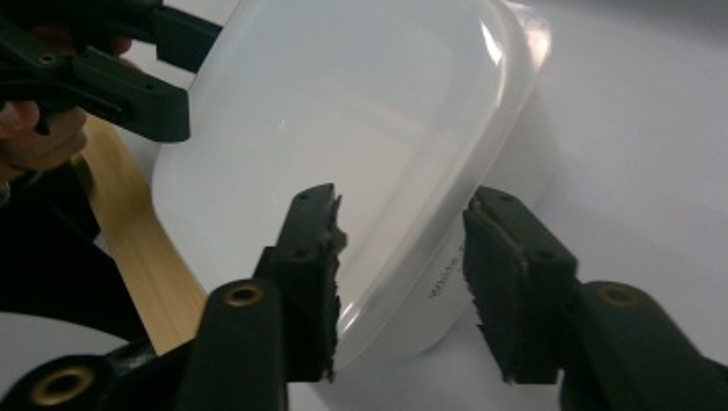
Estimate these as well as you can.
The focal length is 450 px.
**Question:** Give the depth of point (441, 196) relative to the camera. In cm, please. Use a full sentence.
**Answer:** The depth at point (441, 196) is 10.0 centimetres.

**Question:** whether point (354, 409) is farther from the viewer than point (636, 251)
(Y/N)
**Answer:** Y

**Question:** I need to know which of point (622, 138) and point (354, 268) is farther from the camera. Use a full sentence.
**Answer:** Ranking point (622, 138) and point (354, 268) by depth, the farther comes out as point (622, 138).

